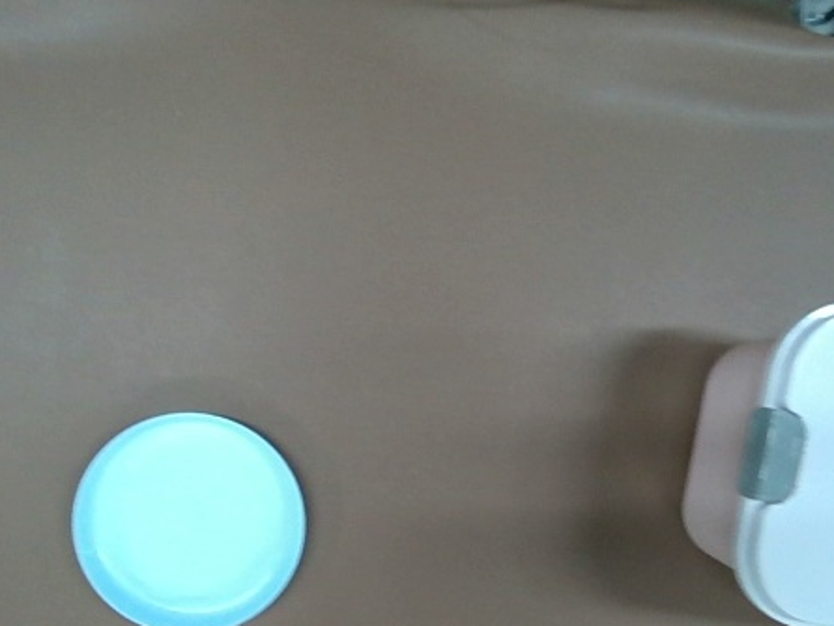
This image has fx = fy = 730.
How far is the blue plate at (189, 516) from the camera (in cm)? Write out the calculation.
Actual size ~ 18.9 cm
Edges: (73, 524), (305, 524)
Size in pixels = 305 - 73 = 232 px
Depth = focal length * actual size / size in pixels = 730 * 18.9 / 232 = 59.5 cm
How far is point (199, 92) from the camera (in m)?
0.59
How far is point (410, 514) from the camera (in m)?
0.64
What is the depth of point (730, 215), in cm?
65.3
